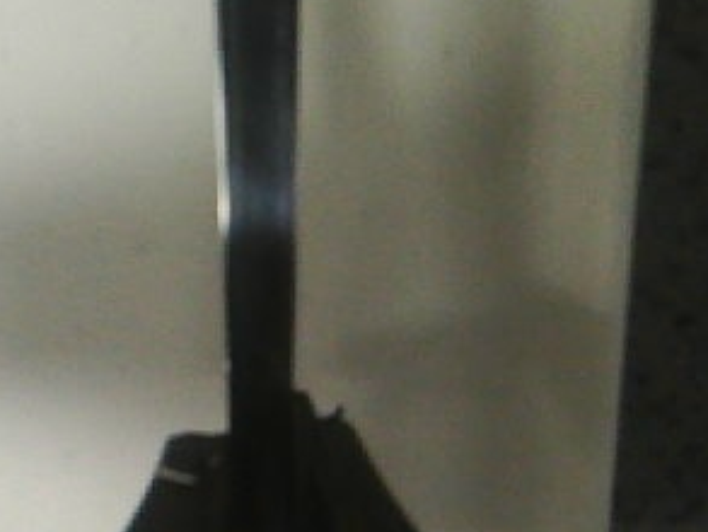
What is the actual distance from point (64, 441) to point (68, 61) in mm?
45

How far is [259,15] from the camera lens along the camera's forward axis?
0.095 meters

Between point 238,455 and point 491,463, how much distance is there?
1.74 inches

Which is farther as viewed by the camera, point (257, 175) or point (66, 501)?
point (66, 501)

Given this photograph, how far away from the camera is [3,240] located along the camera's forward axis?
0.131m

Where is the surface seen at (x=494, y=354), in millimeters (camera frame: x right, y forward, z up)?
(16, 137, -10)

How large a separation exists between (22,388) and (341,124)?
48 mm

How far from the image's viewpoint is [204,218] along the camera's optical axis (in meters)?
0.131

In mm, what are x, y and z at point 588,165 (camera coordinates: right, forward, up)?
(25, 131, 11)

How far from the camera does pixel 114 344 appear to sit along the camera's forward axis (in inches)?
5.33

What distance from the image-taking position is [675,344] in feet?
0.459

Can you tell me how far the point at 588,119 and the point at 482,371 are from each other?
0.031 m

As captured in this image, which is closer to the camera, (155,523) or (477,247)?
(155,523)

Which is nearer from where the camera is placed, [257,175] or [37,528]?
[257,175]

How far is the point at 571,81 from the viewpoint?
12.7 centimetres

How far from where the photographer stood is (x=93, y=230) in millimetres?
131

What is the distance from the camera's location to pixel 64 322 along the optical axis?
0.134 metres

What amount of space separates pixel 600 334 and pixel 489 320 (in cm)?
1.3

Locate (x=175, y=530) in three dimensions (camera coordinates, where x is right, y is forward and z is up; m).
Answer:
(-0.014, 0.093, -0.020)

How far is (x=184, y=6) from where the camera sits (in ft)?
0.405
